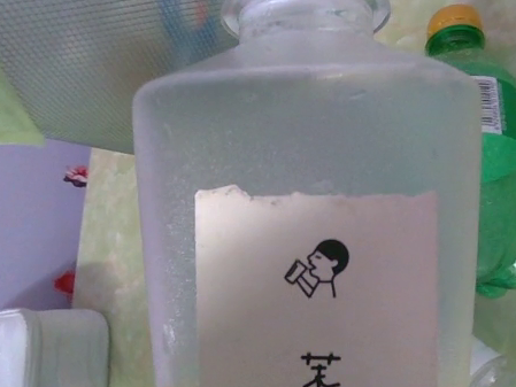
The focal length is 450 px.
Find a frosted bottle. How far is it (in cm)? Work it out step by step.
Position in the image: (308, 159)
Edges: (143, 236), (475, 236)
Apparent size = 475 - 143 = 332 px
True size: about 4.7 cm
Depth = focal length * true size / apparent size = 450 * 4.7 / 332 = 6.4 cm
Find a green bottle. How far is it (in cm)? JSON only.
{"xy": [508, 264], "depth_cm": 19.5}
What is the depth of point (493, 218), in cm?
19.4
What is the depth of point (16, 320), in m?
0.517
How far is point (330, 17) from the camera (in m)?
0.073
